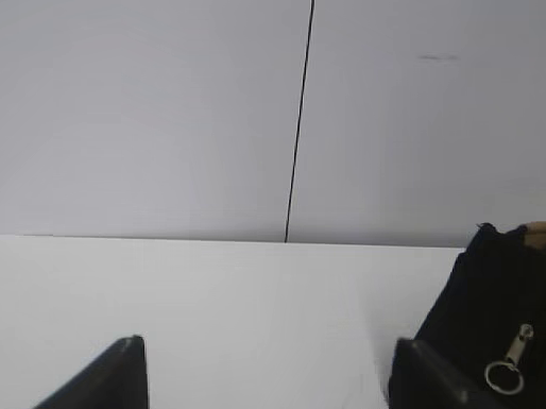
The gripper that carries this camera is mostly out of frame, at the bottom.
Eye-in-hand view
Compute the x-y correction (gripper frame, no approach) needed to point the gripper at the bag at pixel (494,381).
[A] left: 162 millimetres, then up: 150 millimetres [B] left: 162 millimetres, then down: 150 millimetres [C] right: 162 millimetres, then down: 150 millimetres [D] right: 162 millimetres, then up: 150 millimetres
C
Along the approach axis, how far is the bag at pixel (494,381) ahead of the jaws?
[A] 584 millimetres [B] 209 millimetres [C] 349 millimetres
B
